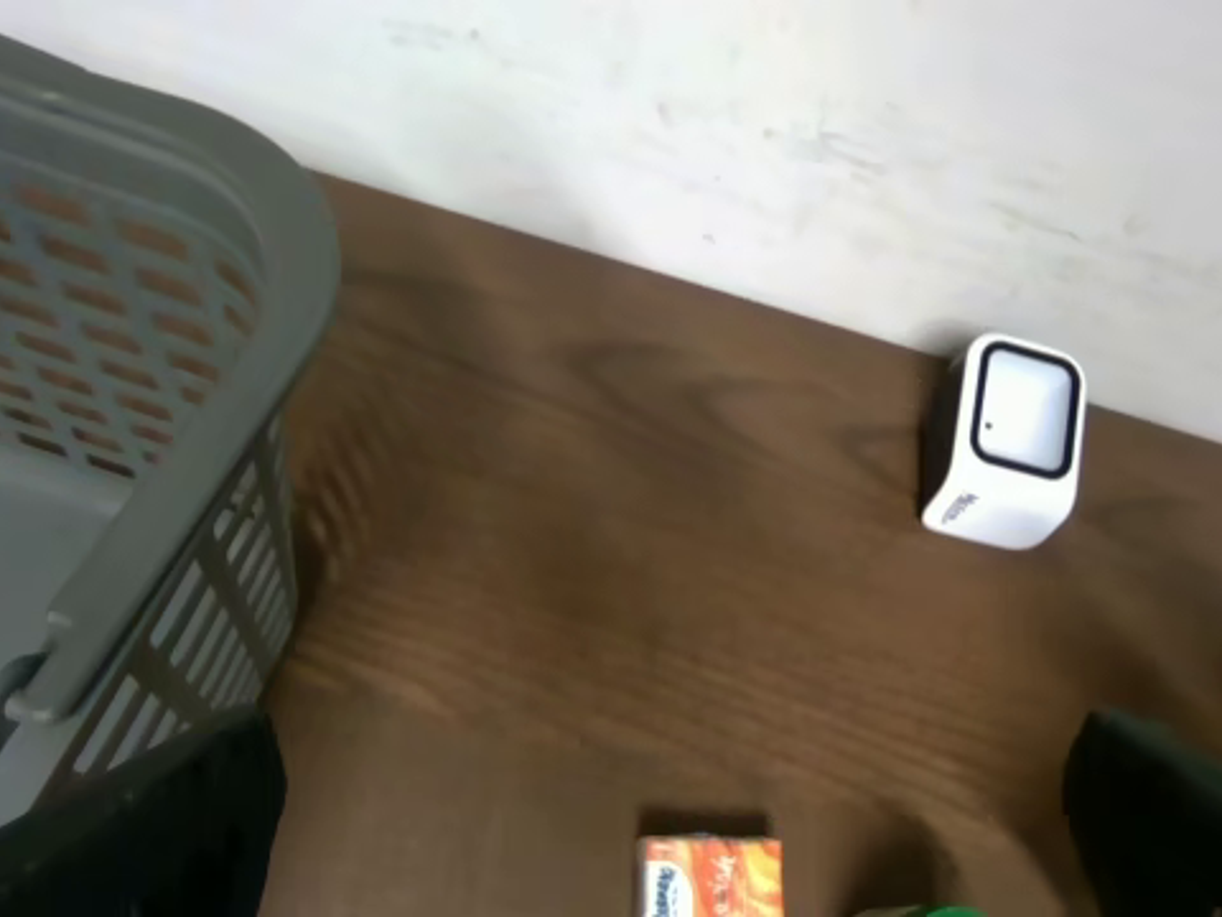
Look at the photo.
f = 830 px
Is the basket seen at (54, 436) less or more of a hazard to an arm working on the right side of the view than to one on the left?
Less
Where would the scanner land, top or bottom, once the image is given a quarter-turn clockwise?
Bottom
